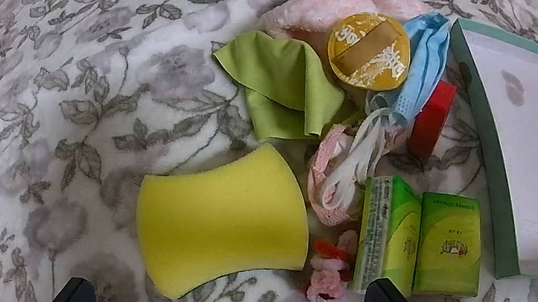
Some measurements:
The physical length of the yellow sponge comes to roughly 98 mm.
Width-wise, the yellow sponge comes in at 61 mm.
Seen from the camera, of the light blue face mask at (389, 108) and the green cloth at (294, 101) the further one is the green cloth.
